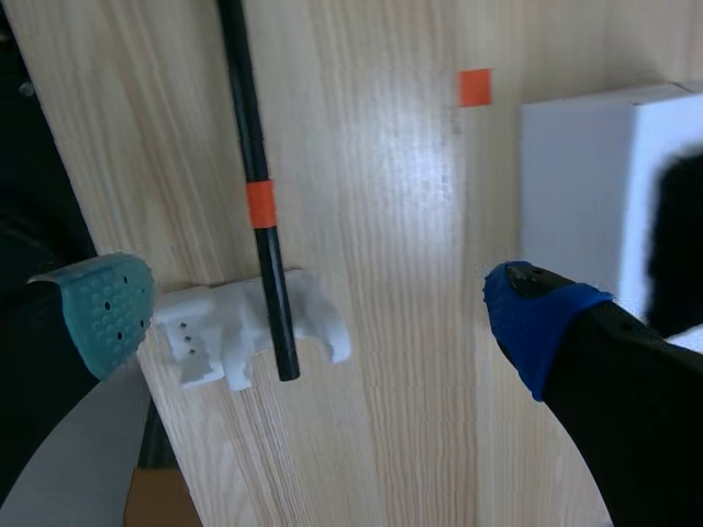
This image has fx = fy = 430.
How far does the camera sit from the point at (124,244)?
21 cm.
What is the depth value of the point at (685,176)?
19 cm.
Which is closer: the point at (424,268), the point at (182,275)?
The point at (182,275).
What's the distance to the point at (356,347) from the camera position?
27 cm.
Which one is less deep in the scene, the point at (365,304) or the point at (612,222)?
The point at (612,222).
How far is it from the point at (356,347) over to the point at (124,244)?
14 cm.
